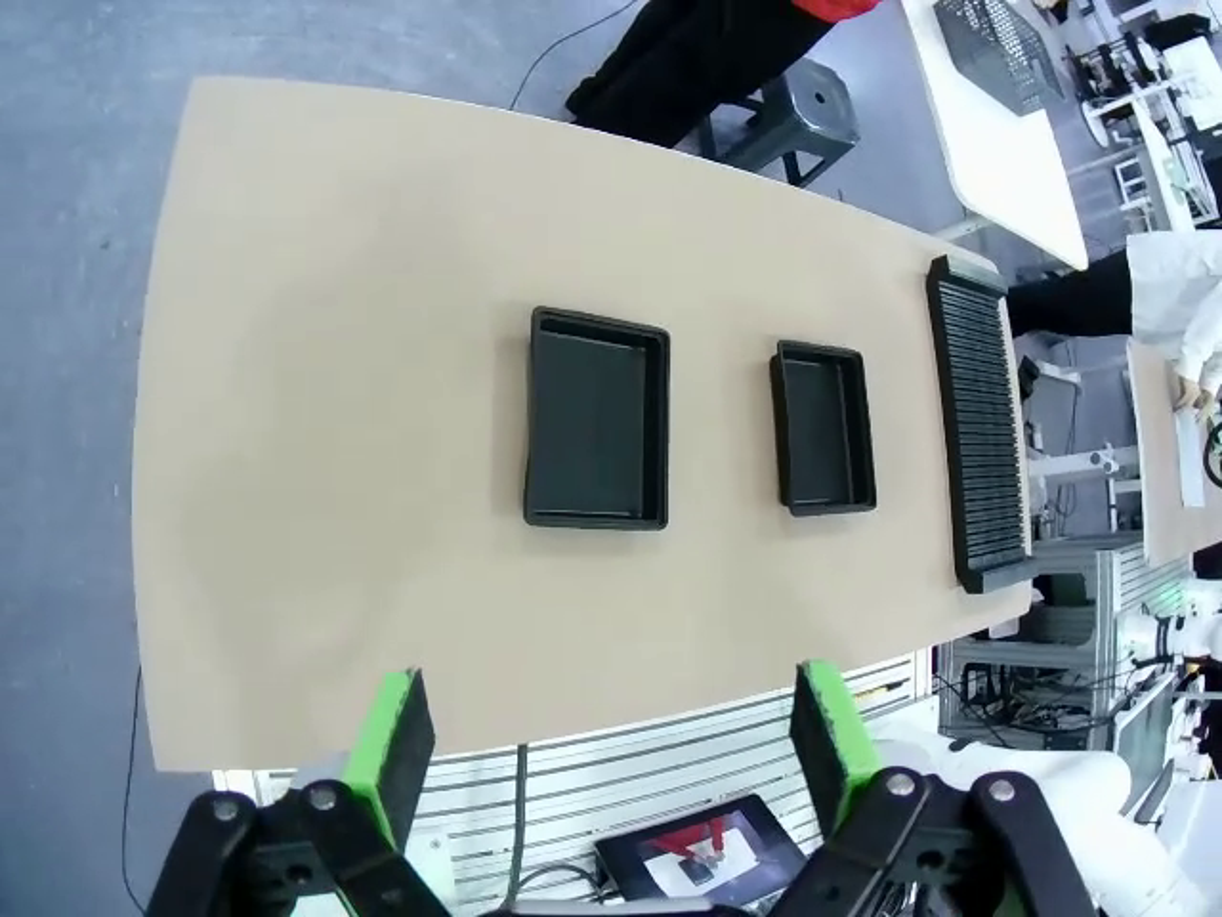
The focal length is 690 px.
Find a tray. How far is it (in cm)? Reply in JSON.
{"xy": [600, 371], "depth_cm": 63.7}
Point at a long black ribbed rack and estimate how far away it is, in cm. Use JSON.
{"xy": [965, 295], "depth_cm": 92.3}
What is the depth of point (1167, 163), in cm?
222.2
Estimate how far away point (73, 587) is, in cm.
104.2
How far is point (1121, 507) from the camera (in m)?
3.033
